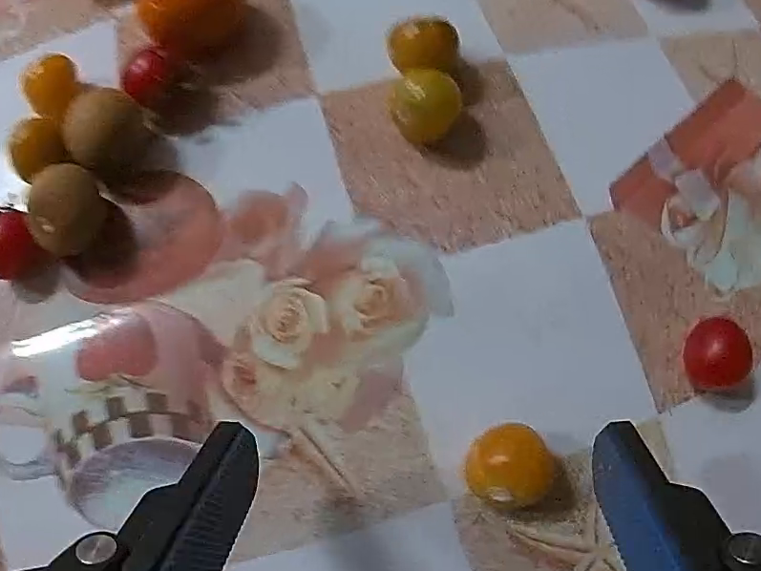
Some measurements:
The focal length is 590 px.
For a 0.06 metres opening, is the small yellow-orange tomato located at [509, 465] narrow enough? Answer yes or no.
Yes.
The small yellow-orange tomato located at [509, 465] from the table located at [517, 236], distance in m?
0.067 metres.
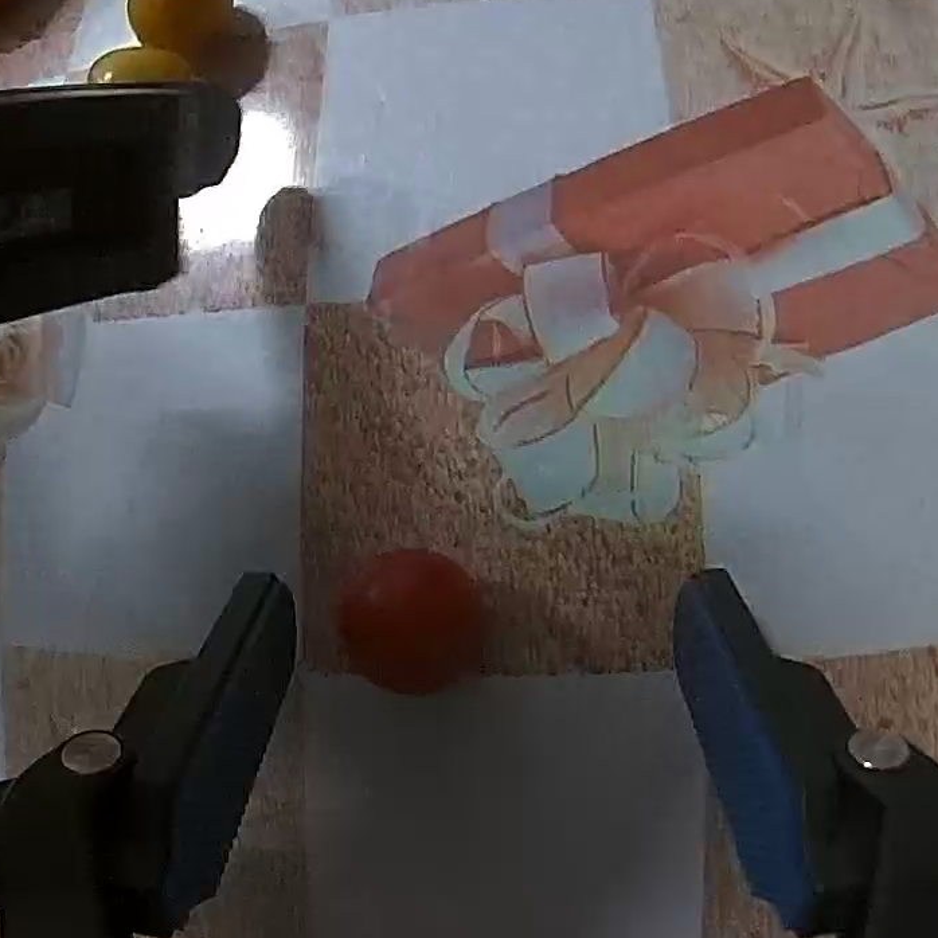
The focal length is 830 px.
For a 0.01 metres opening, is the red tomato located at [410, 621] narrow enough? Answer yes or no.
No.
